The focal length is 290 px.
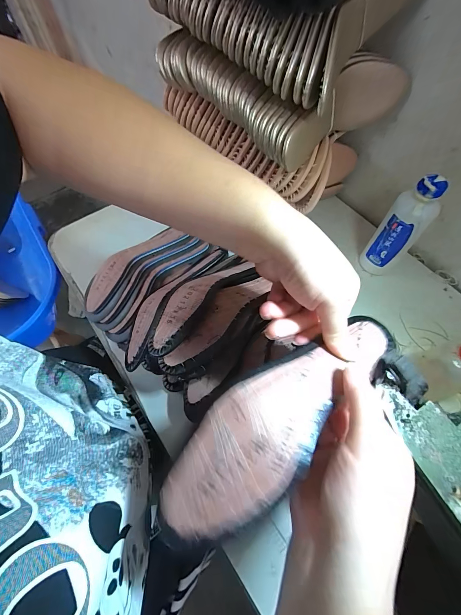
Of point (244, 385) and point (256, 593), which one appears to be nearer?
point (244, 385)

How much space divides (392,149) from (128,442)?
537 millimetres

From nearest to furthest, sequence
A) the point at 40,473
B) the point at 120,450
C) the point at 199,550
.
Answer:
the point at 40,473
the point at 120,450
the point at 199,550

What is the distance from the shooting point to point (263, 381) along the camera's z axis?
0.210 m

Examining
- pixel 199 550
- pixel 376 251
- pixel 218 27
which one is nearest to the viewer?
pixel 218 27

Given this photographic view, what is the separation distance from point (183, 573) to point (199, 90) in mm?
629

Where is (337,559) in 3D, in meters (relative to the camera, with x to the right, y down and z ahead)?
(0.057, 0.135, 0.154)

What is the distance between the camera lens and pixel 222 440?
0.628 feet

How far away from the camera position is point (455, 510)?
7.75 inches

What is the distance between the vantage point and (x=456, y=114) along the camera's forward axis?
361 millimetres

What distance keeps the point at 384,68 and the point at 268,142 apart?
0.171 meters

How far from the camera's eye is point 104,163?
0.210m

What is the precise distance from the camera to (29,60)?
19.1 centimetres

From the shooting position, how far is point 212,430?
0.196 meters

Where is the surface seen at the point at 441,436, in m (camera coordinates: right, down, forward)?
(0.160, 0.098, 0.217)

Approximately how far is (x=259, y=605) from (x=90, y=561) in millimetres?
253

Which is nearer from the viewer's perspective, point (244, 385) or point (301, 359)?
point (244, 385)

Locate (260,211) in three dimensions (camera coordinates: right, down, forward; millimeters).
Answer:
(21, -66, 198)

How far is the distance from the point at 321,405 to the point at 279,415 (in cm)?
3.5

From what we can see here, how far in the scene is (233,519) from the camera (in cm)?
17.6

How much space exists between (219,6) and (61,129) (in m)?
0.232

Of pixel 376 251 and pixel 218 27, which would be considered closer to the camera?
pixel 218 27

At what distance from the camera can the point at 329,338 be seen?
0.231 m
